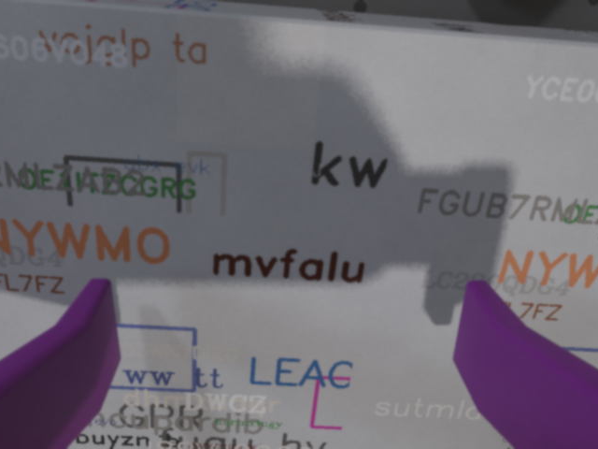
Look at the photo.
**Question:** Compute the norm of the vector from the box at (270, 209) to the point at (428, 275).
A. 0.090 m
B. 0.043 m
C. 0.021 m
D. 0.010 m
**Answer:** B.

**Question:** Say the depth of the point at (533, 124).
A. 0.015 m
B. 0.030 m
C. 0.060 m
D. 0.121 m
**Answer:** D.

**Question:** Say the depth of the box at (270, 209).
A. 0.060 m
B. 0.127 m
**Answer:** B.

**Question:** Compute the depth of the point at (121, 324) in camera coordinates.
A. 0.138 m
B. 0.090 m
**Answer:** A.

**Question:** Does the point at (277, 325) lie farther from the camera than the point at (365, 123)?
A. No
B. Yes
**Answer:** B.

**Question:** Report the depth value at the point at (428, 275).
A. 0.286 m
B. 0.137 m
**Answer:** B.

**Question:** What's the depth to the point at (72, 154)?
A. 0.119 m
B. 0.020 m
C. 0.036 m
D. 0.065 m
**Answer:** A.

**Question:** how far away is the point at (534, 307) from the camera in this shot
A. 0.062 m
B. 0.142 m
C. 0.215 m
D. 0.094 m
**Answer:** B.

